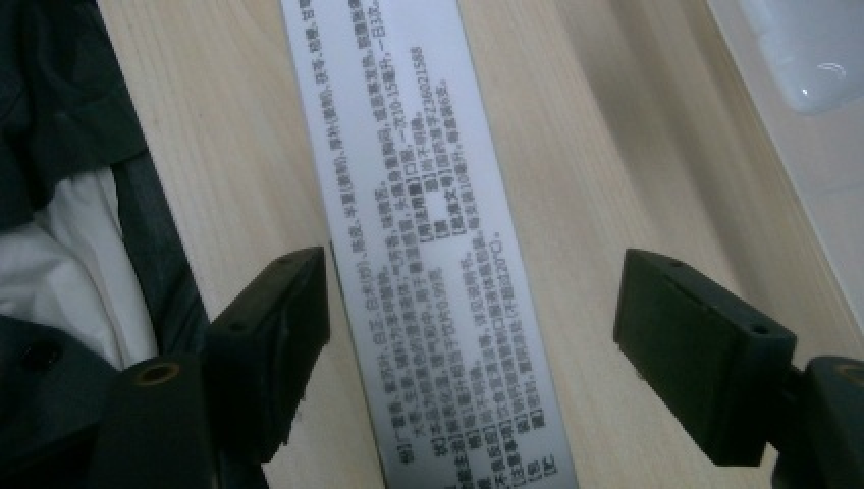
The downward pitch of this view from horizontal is 85 degrees.
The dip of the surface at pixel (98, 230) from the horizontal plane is 17 degrees.
